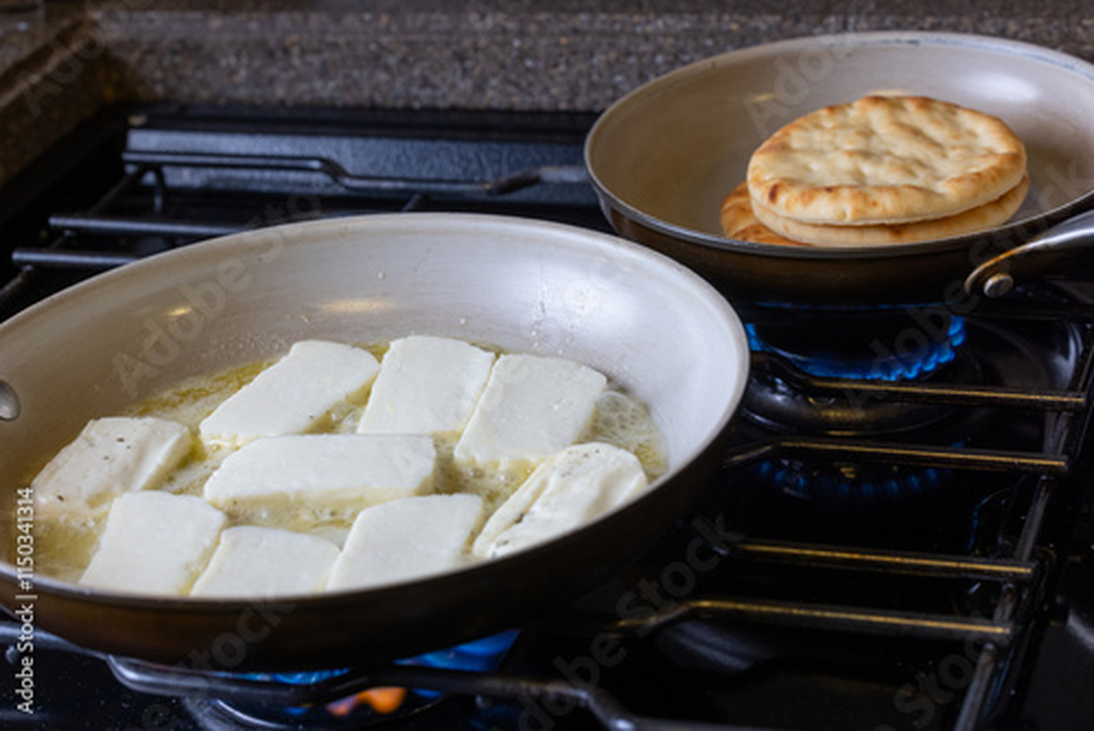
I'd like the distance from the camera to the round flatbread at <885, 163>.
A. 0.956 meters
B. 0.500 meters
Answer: A. 0.956 meters
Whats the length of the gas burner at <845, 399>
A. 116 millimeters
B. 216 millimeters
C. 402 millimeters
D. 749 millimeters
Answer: A. 116 millimeters
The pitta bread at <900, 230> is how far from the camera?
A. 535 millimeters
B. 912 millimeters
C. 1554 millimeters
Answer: B. 912 millimeters
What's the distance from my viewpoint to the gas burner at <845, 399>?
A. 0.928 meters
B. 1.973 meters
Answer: A. 0.928 meters
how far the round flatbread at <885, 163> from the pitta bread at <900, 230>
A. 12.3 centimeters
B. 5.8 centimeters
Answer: B. 5.8 centimeters
